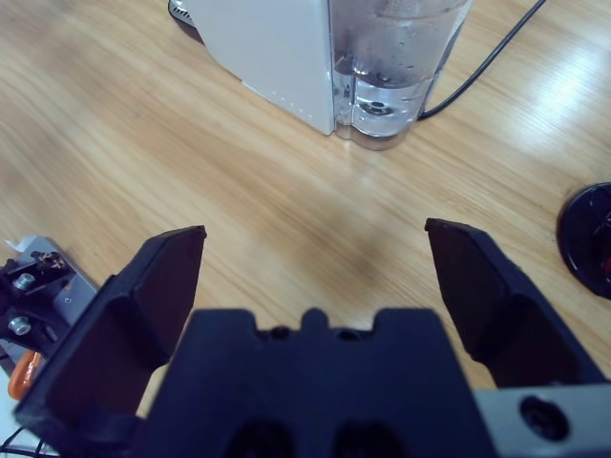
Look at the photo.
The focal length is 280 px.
1. What distance is pixel x=585, y=254 from the camera at (cm)?
Approx. 24.4 cm
2. the camera and pixel x=496, y=256 less than 4 cm apart? Answer yes or no.
No
3. Checking: how far is pixel x=517, y=72 from pixel x=158, y=150 (cm)?
Approx. 40.0 cm
4. At what distance from the camera does pixel x=201, y=135 appear (cm)?
Approx. 31.7 cm
